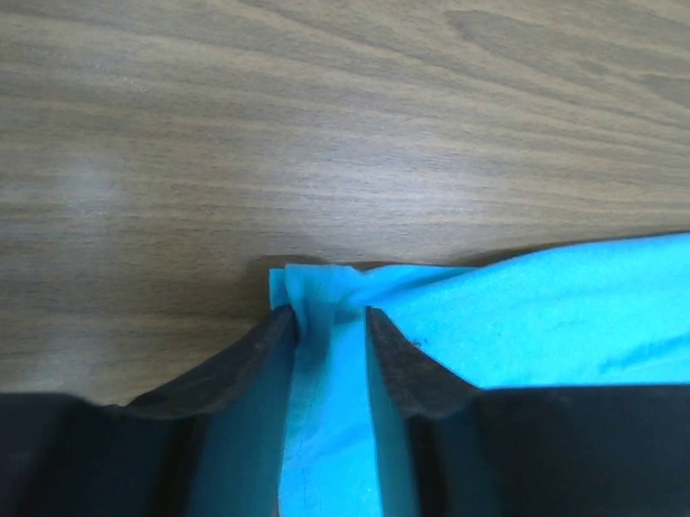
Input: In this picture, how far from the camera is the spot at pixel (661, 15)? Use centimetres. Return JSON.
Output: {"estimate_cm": 20.6}
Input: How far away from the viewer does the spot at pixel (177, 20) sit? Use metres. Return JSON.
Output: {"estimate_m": 0.131}
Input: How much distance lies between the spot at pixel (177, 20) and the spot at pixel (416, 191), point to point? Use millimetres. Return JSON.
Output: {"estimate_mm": 100}
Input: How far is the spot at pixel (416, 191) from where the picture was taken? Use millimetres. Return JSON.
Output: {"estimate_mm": 173}
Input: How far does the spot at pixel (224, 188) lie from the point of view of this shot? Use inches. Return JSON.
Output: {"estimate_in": 5.7}
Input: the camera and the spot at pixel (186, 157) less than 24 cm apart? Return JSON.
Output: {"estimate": true}
